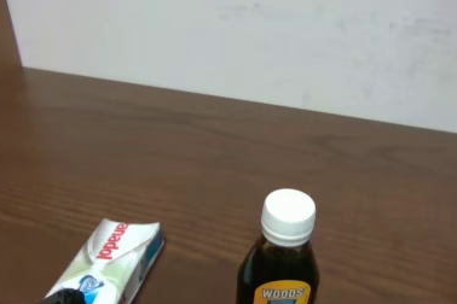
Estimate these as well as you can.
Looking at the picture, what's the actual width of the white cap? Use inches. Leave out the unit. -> 1.1
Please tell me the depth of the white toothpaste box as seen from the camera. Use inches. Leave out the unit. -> 10.7
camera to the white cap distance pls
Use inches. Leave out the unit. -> 8.7
